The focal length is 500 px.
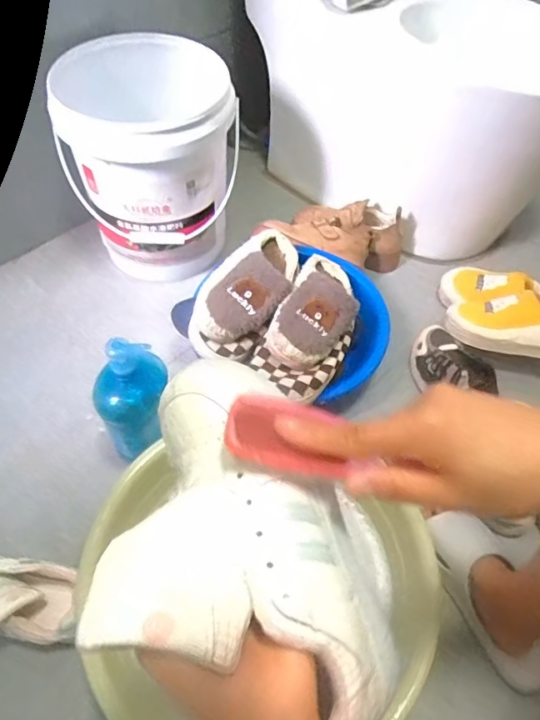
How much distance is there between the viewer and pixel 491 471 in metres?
0.253

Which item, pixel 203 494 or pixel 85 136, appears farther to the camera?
pixel 85 136

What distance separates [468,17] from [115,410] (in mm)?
1018

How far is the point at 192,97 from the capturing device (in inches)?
35.87

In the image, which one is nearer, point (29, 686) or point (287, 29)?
point (29, 686)

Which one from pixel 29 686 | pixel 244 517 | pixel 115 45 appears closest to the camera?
pixel 244 517

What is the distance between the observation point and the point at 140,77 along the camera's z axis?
3.042 feet

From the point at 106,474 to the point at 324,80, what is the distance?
0.855 m

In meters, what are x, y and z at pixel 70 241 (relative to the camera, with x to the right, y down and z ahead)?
(-0.436, -0.260, 1.088)

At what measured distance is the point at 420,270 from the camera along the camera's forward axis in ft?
3.432

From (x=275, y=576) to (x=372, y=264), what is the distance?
3.012ft

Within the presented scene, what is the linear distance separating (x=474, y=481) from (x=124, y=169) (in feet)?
2.430

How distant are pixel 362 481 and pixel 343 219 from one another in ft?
2.623

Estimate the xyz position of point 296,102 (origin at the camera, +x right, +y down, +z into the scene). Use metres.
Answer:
(0.055, -0.545, 1.051)

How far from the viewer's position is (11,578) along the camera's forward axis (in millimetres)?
644

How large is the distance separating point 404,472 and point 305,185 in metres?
1.033

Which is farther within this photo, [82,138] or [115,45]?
[115,45]

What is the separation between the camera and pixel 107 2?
961 millimetres

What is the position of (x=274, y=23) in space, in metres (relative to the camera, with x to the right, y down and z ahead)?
(0.009, -0.644, 0.954)

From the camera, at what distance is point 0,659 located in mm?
654

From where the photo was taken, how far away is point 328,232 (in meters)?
0.958

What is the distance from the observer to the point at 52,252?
105.7cm

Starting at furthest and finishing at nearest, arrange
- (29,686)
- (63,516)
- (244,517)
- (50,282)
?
(50,282) > (63,516) > (29,686) > (244,517)
